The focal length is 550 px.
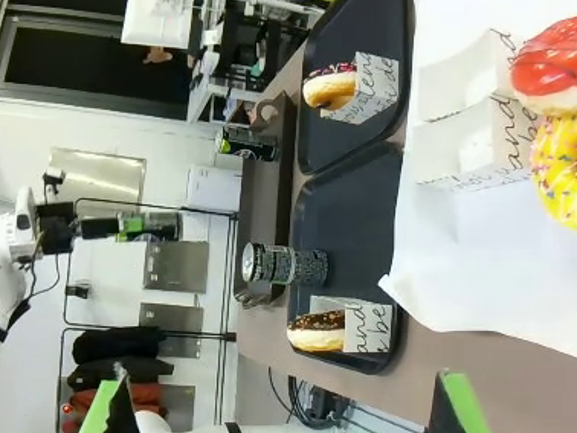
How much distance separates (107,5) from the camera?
4.088m

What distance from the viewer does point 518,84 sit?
0.314 meters

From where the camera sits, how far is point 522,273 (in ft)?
1.250

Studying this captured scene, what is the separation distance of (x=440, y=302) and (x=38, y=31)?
4338 millimetres

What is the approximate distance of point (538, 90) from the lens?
30.0 cm

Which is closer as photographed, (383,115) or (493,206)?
(493,206)

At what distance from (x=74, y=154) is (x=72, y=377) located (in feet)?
5.221

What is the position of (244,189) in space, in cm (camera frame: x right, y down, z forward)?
(-9.9, -6.1, 125.4)

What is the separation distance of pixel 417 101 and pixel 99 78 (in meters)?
3.964

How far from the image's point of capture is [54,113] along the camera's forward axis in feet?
12.562

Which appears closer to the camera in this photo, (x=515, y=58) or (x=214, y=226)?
(x=515, y=58)

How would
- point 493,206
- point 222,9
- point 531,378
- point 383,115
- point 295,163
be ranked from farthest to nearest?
point 222,9
point 295,163
point 383,115
point 493,206
point 531,378

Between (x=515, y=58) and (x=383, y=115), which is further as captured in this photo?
(x=383, y=115)

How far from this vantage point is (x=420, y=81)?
469mm

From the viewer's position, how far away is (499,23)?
412 mm

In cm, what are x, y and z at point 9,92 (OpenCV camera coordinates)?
(-212.7, -96.9, 380.1)

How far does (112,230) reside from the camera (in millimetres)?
863

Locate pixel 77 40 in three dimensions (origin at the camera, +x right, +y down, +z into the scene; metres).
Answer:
(-1.651, -1.398, 3.984)

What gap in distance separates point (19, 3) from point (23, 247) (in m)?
3.937

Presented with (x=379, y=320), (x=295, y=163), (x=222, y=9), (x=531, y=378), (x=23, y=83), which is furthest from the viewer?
(x=23, y=83)

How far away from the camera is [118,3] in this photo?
4.113 metres

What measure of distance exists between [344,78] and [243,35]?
2.849 m

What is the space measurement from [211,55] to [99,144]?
1281mm
